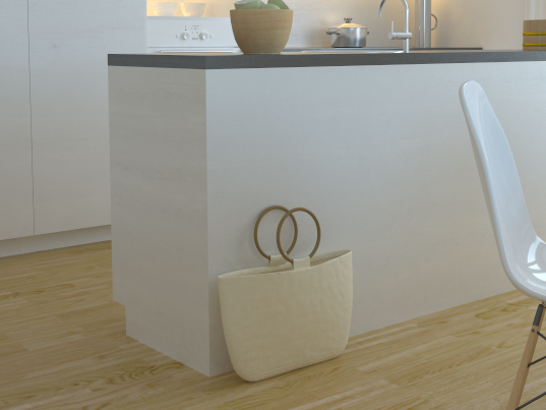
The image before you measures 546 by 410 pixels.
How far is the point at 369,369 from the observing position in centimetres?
277

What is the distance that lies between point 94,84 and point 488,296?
2.10m

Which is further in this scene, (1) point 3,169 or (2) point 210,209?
(1) point 3,169

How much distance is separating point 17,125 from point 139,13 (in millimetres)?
818

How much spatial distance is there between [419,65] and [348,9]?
3025mm

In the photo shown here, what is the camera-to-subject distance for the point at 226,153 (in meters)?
2.66

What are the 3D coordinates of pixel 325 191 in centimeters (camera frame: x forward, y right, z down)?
(292, 17, -4)

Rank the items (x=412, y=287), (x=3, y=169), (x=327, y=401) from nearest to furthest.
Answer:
1. (x=327, y=401)
2. (x=412, y=287)
3. (x=3, y=169)

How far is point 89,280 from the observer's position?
12.6 ft

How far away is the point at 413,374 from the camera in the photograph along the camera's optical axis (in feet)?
8.94

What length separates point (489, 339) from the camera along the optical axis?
9.92 feet

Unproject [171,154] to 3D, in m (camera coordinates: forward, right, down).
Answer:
(2.78, -0.31, -0.16)

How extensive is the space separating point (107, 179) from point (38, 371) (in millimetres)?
1752

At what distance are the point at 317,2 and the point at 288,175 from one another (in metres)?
3.29

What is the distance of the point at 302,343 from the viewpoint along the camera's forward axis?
9.03 ft

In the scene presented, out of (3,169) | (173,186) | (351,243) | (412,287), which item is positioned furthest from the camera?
(3,169)

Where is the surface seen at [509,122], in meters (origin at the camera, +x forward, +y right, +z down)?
(3.46, 0.92, -0.32)

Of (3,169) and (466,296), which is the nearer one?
(466,296)

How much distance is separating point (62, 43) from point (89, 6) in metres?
0.22

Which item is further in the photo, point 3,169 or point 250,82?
point 3,169

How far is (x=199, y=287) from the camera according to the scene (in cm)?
273

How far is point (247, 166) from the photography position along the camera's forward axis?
2.72 metres

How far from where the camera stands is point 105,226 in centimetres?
458
